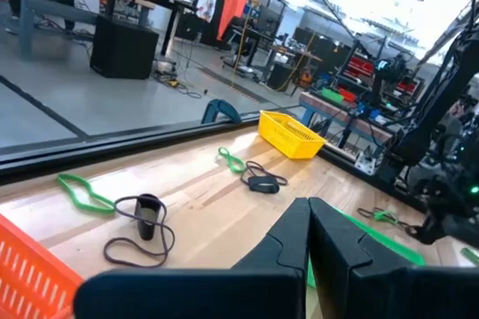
### Does the end effector need a leftward or rightward shift to align with the orange basket seen at (38, 282)? Format: JSON
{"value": "left"}

### In the wrist-mounted camera's picture, how far above or below the tool's aim does the orange basket seen at (38, 282) appear in centimeters? Format: JSON Positive means up.
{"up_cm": -7.6}

### Approach-axis distance from fingertips to the orange basket seen at (38, 282), please. Use centimeters. Format: JSON
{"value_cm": 4.4}

